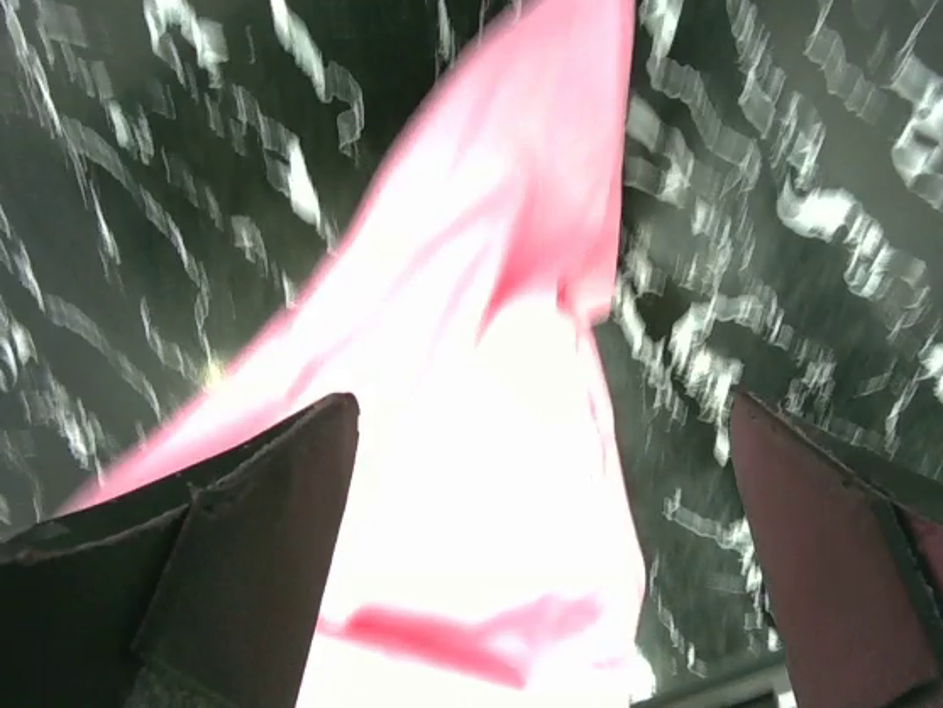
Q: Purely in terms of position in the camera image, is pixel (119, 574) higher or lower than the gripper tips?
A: lower
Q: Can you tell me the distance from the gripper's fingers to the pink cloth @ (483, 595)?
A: 10.3 inches
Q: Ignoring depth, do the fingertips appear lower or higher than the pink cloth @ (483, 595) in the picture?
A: higher
